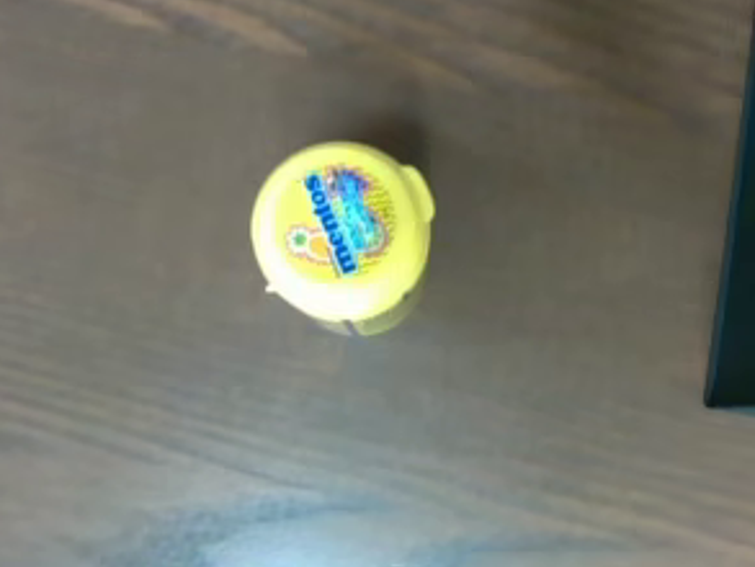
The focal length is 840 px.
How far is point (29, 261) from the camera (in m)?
0.342
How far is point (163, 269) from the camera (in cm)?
34.6
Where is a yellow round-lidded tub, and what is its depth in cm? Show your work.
Pixel: (344, 204)
Edge pixels: (318, 321), (362, 146)
Apparent size = √((362 − 318)² + (321 − 146)²) = 180 px
Actual size ≈ 5.7 cm
Distance = focal length × actual size ÷ apparent size = 840 × 5.7 ÷ 180 = 26.6 cm
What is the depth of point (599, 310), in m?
0.358
